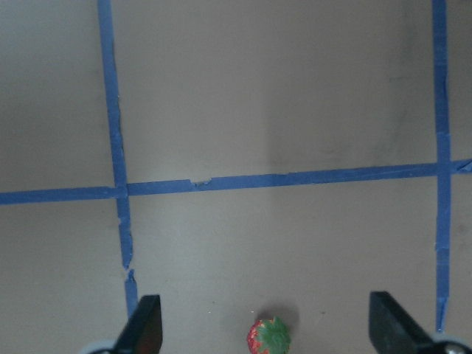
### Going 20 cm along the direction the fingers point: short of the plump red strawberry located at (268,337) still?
No

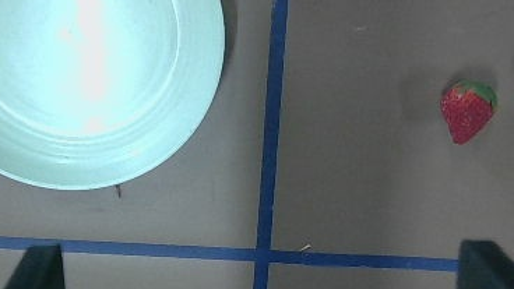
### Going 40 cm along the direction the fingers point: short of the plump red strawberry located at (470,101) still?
No

